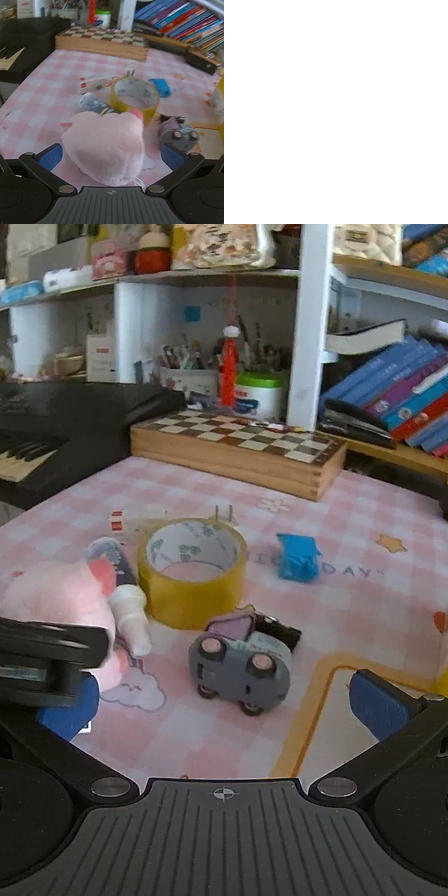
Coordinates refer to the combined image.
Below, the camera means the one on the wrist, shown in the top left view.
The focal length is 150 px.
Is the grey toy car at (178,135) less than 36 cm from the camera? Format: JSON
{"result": true}
